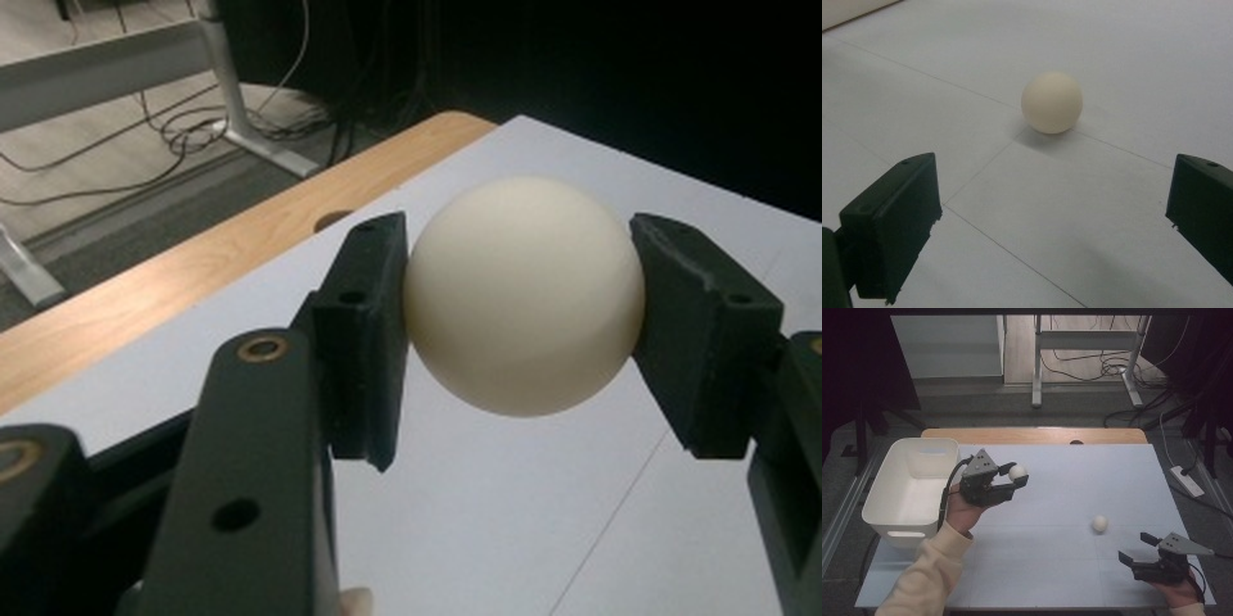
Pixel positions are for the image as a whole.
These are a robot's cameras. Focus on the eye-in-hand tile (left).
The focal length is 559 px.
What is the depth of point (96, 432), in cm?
30.6
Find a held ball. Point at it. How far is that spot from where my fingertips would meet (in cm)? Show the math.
Where the fingertips would meet: pixel (506, 284), depth ≈ 10.8 cm
Held ball: pixel (524, 311), depth ≈ 9.5 cm
Ahead = object depth - fingertip depth = 9.5 - 10.8 = -1.3 cm
Right of the fingertips ≈ 0.3 cm
Down from the fingertips ≈ 0.5 cm
Total distance = sqrt(ahead^2 + right^2 + down^2) = sqrt((-1.3)^2 + 0.3^2 + 0.5^2) = 1.4 cm
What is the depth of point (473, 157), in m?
0.547
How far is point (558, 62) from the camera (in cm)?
141.0
